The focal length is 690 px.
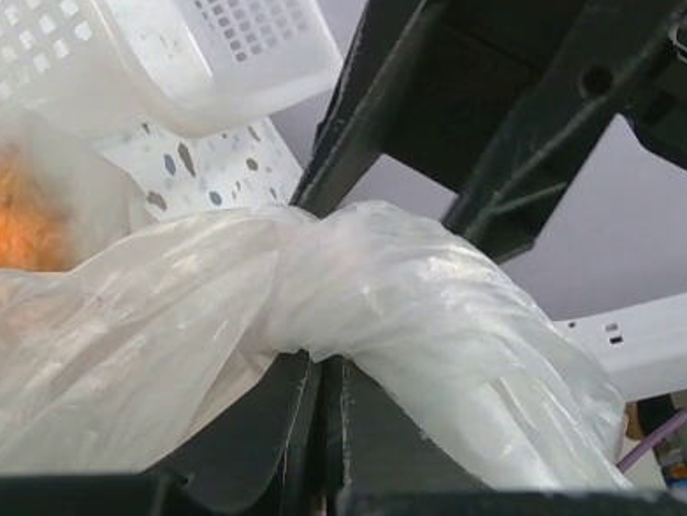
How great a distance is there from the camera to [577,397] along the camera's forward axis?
0.405ft

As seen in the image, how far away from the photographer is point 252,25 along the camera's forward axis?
0.56 m

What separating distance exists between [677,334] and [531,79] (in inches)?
11.83

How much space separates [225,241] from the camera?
0.428 ft

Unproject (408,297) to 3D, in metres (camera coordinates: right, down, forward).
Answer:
(0.011, 0.007, 0.119)

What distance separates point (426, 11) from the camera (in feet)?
0.60

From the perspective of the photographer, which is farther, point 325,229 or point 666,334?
point 666,334

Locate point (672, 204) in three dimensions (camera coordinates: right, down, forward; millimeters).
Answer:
(323, -53, 658)

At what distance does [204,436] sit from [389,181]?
0.66 m

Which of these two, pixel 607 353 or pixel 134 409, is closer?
pixel 134 409

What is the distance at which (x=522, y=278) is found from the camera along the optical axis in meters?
0.75

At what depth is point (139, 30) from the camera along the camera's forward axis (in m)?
0.49

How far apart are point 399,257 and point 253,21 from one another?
1.574 ft

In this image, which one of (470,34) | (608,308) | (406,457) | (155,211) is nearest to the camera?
(406,457)

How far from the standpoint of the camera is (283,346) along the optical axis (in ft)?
0.41

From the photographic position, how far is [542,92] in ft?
0.57

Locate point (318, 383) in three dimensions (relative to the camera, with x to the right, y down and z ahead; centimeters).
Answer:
(-0.4, 2.0, 11.2)

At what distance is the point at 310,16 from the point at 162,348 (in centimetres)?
48.1

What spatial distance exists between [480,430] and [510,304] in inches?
1.06

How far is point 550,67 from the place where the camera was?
0.574 ft

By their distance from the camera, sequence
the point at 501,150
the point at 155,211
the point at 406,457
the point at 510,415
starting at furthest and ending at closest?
the point at 155,211
the point at 501,150
the point at 510,415
the point at 406,457
